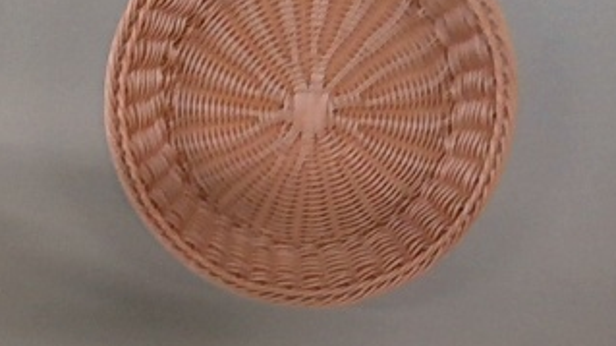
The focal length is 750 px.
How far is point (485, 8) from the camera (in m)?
0.51
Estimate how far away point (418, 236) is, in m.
0.58
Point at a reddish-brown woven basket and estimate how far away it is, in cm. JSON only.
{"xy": [311, 68], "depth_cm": 56.6}
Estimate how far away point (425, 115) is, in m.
0.57
